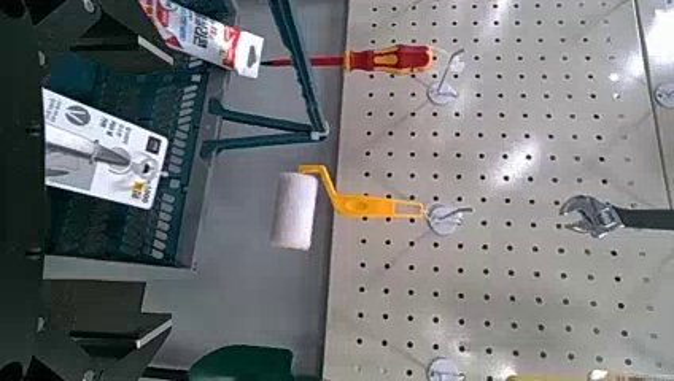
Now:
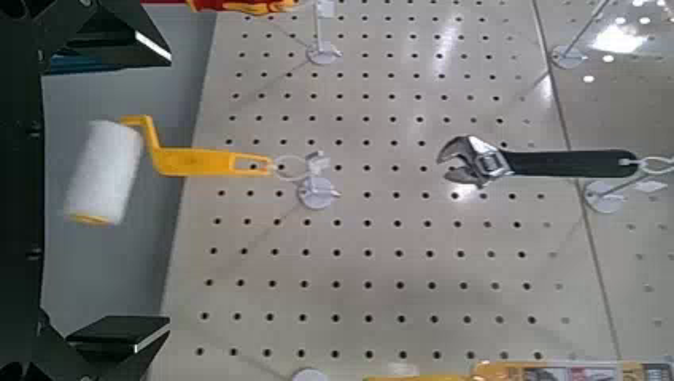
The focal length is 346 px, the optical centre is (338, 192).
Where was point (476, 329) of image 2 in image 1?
[576, 337]
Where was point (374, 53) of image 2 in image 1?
[486, 93]
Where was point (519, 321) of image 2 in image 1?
[613, 333]
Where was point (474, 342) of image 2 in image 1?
[574, 347]
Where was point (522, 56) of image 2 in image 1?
[625, 94]
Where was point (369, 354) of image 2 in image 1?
[489, 351]
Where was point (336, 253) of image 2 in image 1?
[460, 270]
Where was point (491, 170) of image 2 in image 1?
[606, 224]
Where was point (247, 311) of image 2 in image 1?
[392, 313]
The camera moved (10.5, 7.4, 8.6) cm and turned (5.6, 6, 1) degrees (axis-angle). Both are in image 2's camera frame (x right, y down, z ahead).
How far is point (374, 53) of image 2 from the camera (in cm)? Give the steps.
Match in image 1: (486, 93)
Lens distortion: small
With the camera's turn undone = (486, 93) rotated by (-5.6, -6, -1) degrees = (441, 130)
Parallax in y = 130 - 53 = 77 px
Pixels from centre = 130 - 192 = -62 px
Depth = (focal length * move down - pixels from centre * move ahead) / parallax = (346 * 7.4 - (-62) * 8.6) / 77 = (2560.4 - (-533.2)) / 77 = 3093.6 / 77 = 40.2 cm
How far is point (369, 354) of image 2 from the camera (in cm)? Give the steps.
Match in image 1: (489, 351)
Lens distortion: small
With the camera's turn undone = (489, 351) rotated by (-5.6, -6, -1) degrees = (457, 384)
Parallax in x = 457 - 369 = 88 px
Pixels from centre = 457 - 338 = 119 px
Depth = (focal length * move right - pixels from centre * move ahead) / parallax = (346 * 10.5 - 119 * 8.6) / 88 = (3633 - 1023.4) / 88 = 2609.6 / 88 = 29.7 cm
